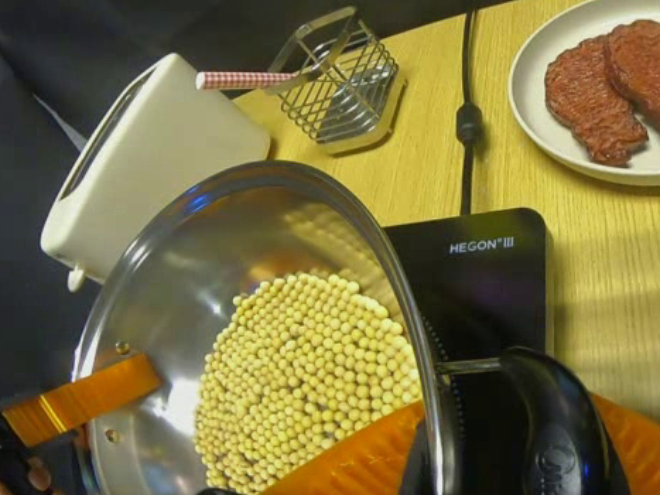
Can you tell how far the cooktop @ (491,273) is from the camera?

197mm

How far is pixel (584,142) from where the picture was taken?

236mm

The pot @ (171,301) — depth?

277mm

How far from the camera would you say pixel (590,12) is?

274mm

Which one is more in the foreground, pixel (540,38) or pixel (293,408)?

pixel (293,408)

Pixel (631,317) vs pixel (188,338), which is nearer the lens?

pixel (631,317)

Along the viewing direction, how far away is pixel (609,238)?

218mm

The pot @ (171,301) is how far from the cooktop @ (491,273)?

195mm

